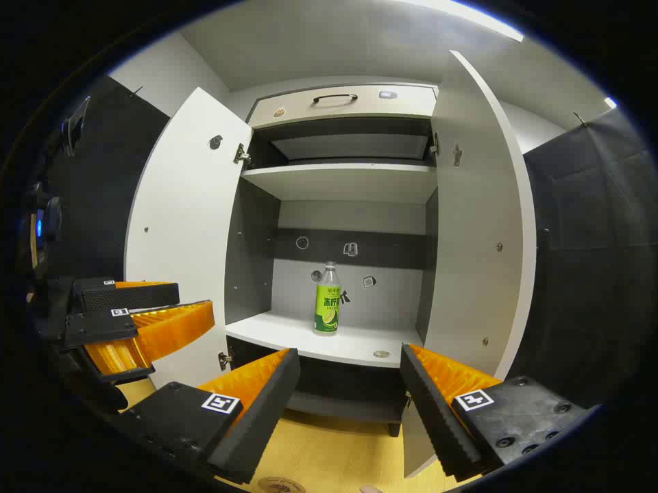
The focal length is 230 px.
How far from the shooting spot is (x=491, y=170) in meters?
0.161

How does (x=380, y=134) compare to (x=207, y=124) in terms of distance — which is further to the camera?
(x=380, y=134)

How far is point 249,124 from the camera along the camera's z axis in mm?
518

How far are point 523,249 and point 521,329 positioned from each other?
0.237 ft

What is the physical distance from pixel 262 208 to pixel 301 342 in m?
0.448

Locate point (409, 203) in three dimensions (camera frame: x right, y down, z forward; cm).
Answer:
(24.4, -15.3, 62.3)

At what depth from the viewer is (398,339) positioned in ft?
1.640

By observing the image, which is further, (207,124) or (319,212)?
(319,212)

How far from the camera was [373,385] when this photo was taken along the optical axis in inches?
21.68

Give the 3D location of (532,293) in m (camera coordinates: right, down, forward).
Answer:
(0.155, 0.040, 0.110)

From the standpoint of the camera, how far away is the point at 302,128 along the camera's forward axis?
1.716 ft

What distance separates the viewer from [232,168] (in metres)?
0.482

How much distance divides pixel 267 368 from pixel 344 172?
46.7 centimetres

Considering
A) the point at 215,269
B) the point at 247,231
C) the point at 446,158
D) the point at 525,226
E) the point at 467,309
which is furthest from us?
the point at 247,231

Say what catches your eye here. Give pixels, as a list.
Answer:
- coaster (280, 485)

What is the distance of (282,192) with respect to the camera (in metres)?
0.666

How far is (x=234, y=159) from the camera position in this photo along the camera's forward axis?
18.92 inches

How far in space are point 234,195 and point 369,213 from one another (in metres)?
0.398
